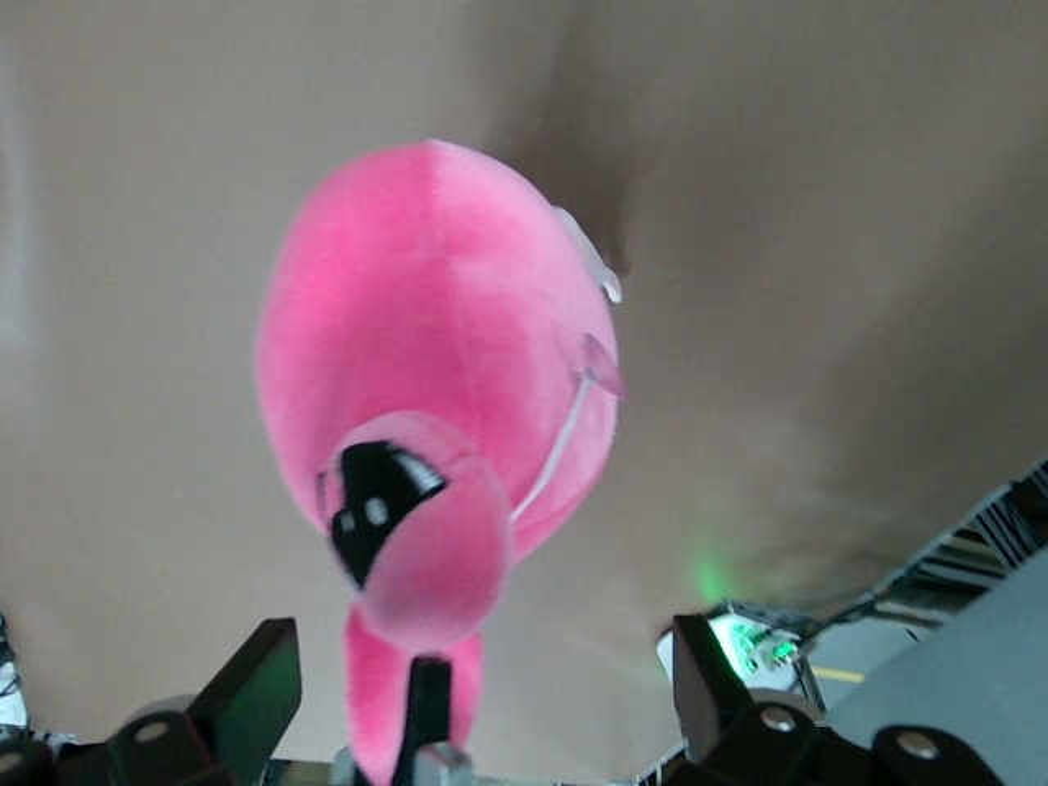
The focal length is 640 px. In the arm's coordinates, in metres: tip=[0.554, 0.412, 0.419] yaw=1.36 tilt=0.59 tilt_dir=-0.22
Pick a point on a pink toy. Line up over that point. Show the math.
Pink toy: at (438, 339)
Going straight down, the gripper lands at: (500, 337)
Gap right in the image ~ -0.025 m
Gap up in the image ~ 0.000 m
Image right, in the arm's axes = (cos(yaw), sin(yaw)) = (cos(1.36), sin(1.36)) = (0.209, 0.978)
Image up, in the arm's axes = (-sin(yaw), cos(yaw)) = (-0.978, 0.209)
Move = gap right * image right + gap up * image up = -0.025 * (0.209, 0.978) + 0.000 * (-0.978, 0.209) = (-0.005, -0.024) m
New position = tip + move = (0.554, 0.412) + (-0.005, -0.024) = (0.549, 0.388) m
Length of the move = sqrt((-0.005)**2 + (-0.024)**2) = 0.025 m
Lined up already (within 0.02 m)? 0.025 >= 0.02, so no
